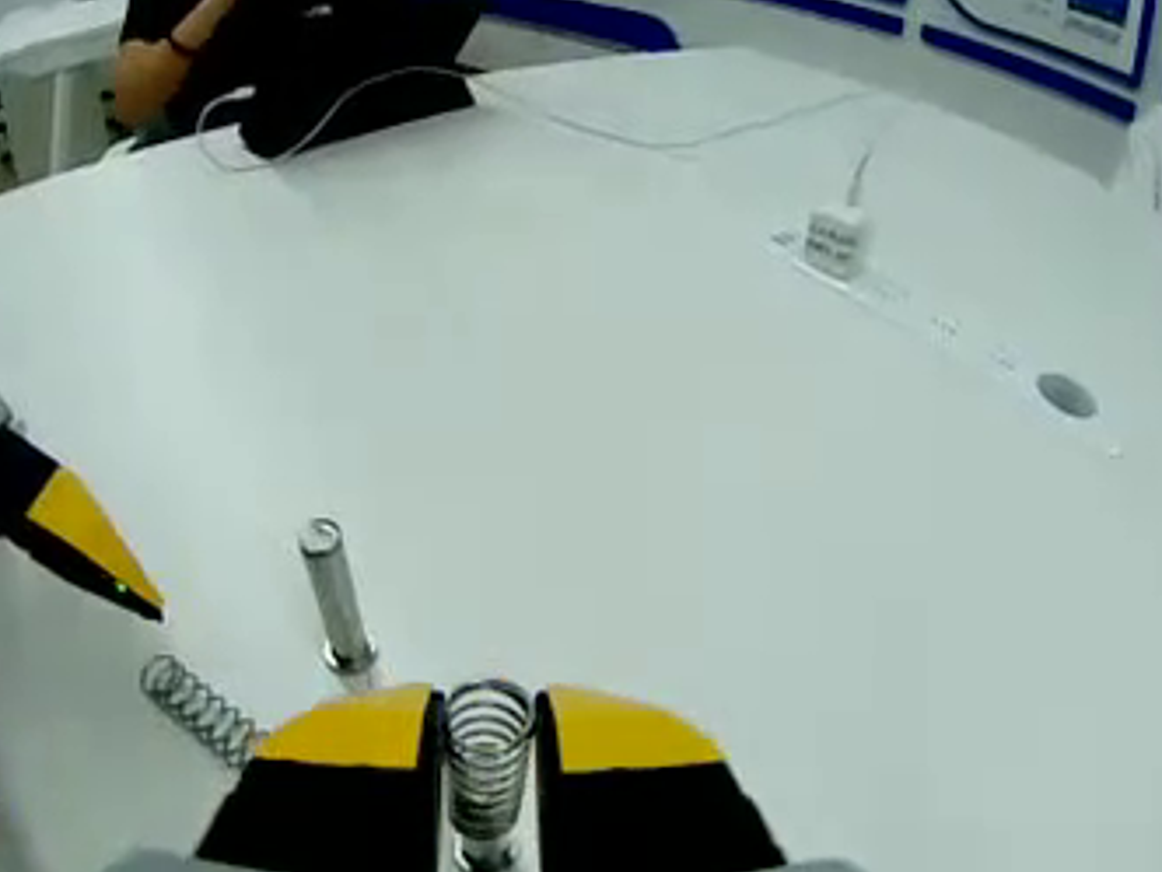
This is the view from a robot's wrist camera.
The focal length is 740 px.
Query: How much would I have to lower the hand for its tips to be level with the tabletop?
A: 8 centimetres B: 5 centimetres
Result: A
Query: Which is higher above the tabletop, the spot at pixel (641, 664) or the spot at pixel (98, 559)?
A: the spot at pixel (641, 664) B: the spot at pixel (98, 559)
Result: B
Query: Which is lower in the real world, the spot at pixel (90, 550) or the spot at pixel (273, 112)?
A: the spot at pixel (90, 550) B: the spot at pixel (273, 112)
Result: B
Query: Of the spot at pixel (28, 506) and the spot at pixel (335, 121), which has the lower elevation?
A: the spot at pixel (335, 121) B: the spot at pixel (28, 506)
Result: A
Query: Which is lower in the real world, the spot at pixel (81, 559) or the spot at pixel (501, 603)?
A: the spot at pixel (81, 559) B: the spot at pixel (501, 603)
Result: B
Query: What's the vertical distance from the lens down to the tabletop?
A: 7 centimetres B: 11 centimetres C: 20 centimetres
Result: C
